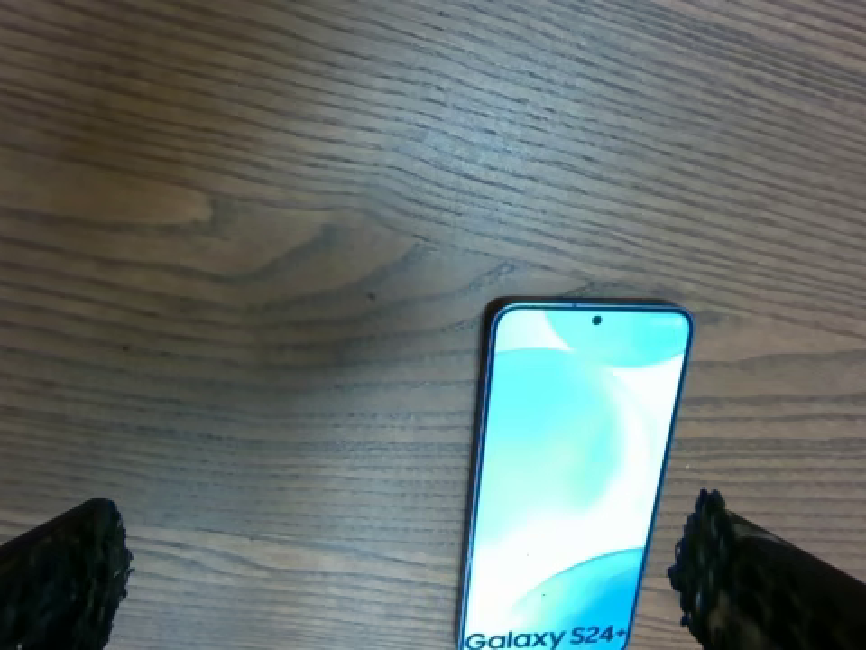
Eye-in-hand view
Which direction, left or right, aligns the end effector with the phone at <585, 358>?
Right
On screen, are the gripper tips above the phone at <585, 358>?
No
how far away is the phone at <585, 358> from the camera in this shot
Approximately 0.207 m
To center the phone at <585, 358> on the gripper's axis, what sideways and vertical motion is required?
Right: 0.061 m; down: 0.029 m
